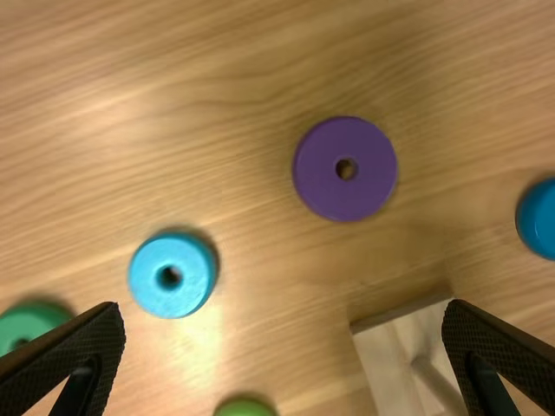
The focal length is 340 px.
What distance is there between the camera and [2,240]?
250 millimetres

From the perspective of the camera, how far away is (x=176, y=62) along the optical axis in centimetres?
24.9

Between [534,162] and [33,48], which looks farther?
[534,162]

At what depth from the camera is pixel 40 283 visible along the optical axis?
0.835 ft

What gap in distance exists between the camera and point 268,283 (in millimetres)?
265

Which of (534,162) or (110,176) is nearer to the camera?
(110,176)

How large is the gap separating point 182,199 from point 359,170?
0.133m

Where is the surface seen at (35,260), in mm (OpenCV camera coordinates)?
(-184, 41, 253)

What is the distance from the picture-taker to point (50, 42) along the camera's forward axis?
0.242m

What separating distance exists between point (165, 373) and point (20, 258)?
14.0 centimetres

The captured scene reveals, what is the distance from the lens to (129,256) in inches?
10.13

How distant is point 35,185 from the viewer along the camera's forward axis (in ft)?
0.816

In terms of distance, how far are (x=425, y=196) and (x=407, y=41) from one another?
4.75 inches

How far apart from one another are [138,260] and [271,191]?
108 millimetres

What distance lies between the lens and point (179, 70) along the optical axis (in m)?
0.249

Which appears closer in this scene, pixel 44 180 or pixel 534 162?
pixel 44 180

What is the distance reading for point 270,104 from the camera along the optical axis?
255 mm

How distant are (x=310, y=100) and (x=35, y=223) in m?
0.226

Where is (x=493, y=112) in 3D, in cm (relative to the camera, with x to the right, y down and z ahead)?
(16.9, -7.5, 26.7)

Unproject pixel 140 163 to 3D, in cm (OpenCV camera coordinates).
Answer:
(-10.4, -3.2, 25.2)

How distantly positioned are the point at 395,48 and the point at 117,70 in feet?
0.684
